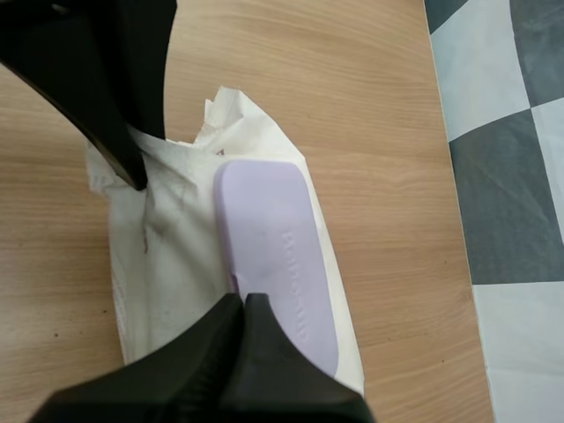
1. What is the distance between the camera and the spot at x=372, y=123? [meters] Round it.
The camera is 0.32 m from the spot at x=372, y=123.
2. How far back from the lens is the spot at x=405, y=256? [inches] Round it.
Roughly 12 in.
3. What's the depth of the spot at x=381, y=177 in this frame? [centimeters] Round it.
I'd estimate 31 cm.
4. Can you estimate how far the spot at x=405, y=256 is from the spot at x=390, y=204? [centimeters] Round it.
5 cm
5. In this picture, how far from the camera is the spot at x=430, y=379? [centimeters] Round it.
29 cm.
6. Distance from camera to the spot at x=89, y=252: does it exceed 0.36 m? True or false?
false
